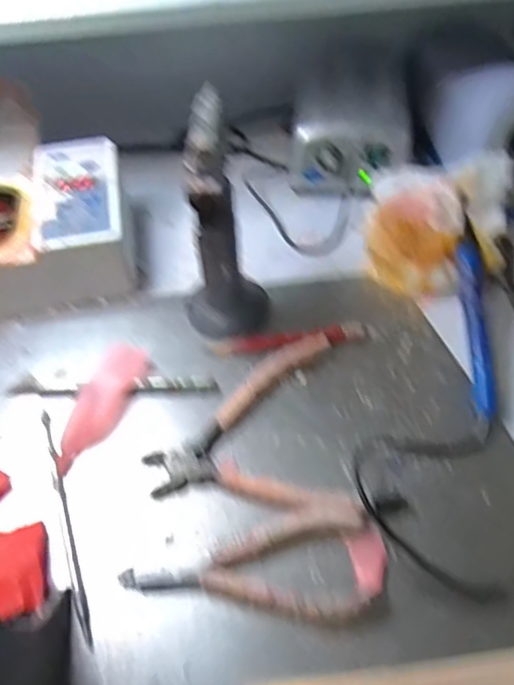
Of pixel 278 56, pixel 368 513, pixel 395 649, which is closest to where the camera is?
pixel 395 649

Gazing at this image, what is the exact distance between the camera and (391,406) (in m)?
0.368

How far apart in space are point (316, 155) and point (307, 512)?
1.006ft

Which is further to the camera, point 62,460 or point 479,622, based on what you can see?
point 62,460

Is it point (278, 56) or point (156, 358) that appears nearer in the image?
point (156, 358)

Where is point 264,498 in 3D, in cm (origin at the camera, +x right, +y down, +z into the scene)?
(0.4, 8.8, 32.3)

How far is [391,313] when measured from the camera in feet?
1.384

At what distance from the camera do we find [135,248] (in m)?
0.474

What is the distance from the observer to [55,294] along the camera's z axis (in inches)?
17.31

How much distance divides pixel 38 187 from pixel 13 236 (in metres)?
0.044

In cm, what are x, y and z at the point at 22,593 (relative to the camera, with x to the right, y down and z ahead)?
(-11.8, 12.6, 28.9)

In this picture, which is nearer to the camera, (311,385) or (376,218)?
(311,385)

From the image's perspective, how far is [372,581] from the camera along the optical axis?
292 millimetres

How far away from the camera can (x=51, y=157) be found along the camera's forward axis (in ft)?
1.469

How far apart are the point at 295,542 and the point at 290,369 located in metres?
0.118

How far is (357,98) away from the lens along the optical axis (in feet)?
1.631

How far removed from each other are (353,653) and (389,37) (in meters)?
0.561

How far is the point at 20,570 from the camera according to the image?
0.298m

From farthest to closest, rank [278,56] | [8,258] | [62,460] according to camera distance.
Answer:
[278,56] → [8,258] → [62,460]

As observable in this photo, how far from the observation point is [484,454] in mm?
342

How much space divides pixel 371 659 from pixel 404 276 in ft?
0.862

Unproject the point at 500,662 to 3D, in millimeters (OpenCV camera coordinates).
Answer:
(114, 150, 268)

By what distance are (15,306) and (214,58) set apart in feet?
1.156
